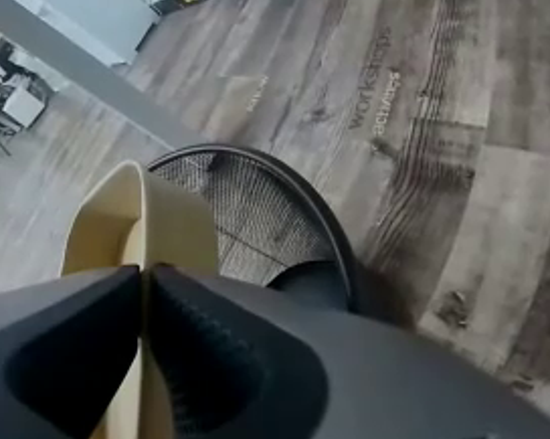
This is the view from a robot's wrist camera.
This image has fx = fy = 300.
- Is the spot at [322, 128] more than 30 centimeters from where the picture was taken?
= Yep
